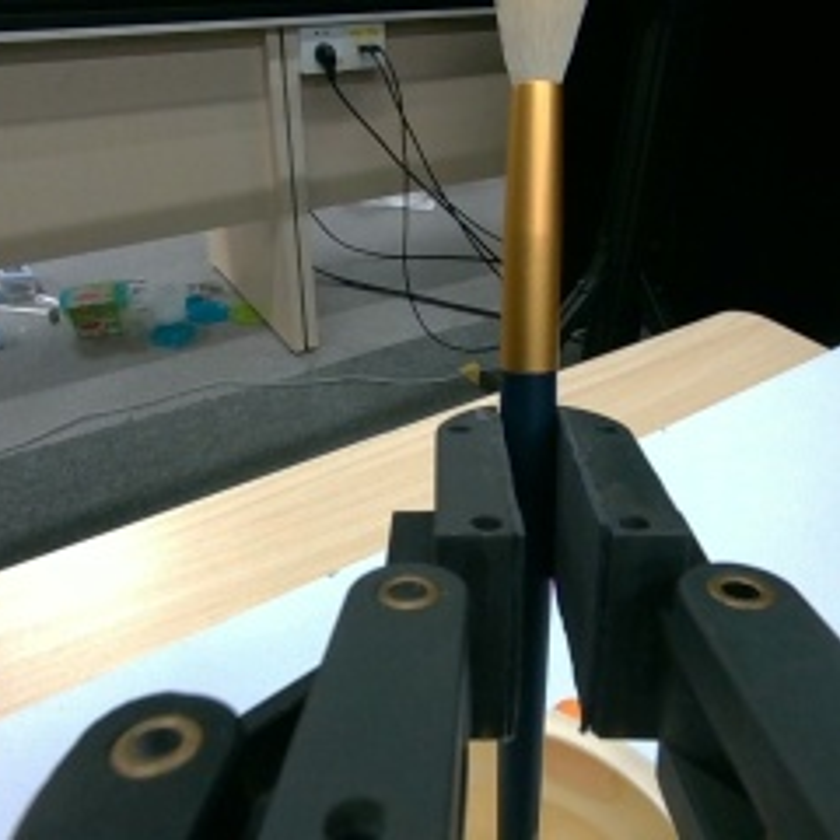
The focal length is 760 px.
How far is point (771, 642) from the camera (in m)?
0.061
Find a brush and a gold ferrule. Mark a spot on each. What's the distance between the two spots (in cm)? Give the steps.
Brush: at (533, 358), depth ~ 9.4 cm
Gold ferrule: at (540, 131), depth ~ 8.6 cm
Gap across the image ~ 2.5 cm
Depth gap = 9.4 - 8.6 = 0.8 cm
Straight-line distance = sqrt(gap across the image**2 + depth gap**2) = sqrt(2.5**2 + 0.8**2) = 2.6 cm
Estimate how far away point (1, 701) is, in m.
0.292
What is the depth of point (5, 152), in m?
1.224
